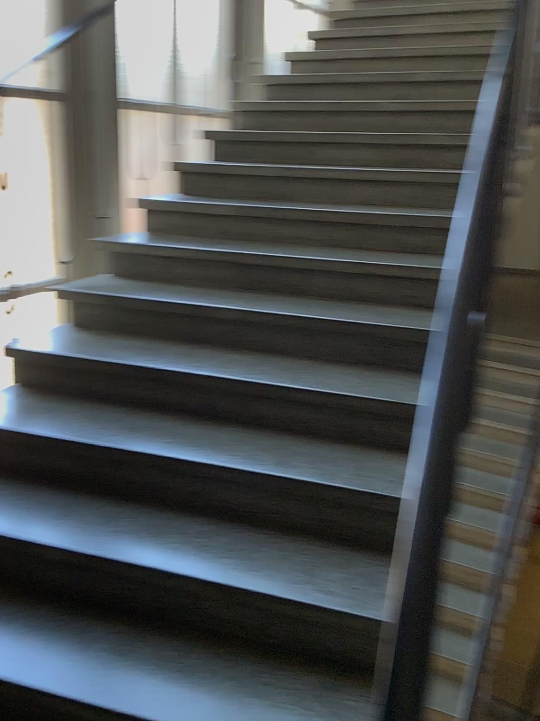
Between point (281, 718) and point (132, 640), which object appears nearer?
point (281, 718)

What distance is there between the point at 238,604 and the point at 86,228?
2.36 meters

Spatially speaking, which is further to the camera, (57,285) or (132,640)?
(57,285)

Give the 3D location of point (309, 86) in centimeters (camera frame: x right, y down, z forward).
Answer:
(23, -155, 419)

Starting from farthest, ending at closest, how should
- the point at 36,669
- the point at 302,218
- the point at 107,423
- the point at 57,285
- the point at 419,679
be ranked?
the point at 302,218
the point at 57,285
the point at 107,423
the point at 36,669
the point at 419,679

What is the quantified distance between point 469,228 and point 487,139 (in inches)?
29.7

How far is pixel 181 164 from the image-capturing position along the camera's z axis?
3786 mm

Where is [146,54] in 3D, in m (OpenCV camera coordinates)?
(-0.72, -1.77, 4.28)

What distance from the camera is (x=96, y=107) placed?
337 centimetres

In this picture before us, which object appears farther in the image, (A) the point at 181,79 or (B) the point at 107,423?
(A) the point at 181,79

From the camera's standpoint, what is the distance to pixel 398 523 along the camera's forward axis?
99cm

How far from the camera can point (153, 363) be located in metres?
2.54

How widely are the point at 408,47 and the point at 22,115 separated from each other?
2324 millimetres

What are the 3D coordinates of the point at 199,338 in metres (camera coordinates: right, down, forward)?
(-0.26, -0.08, 2.75)

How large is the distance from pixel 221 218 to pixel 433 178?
3.06 feet

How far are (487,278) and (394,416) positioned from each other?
20.0 inches

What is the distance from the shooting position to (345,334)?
2.60 meters

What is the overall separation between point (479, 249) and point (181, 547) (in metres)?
1.25

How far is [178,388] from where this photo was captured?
2498 mm

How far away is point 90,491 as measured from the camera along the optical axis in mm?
2317

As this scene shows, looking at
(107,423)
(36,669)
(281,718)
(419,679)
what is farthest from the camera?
(107,423)

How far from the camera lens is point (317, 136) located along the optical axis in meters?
3.72

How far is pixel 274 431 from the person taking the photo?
93.4 inches
